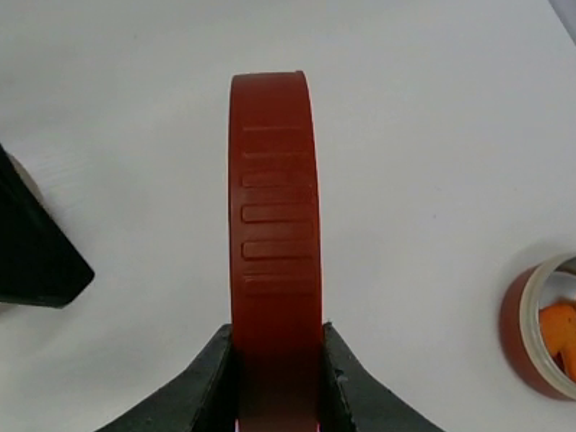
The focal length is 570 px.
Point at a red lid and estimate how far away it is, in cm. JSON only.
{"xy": [270, 135], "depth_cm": 12.9}
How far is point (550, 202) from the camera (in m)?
0.506
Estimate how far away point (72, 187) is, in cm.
42.5
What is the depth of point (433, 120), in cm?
50.3
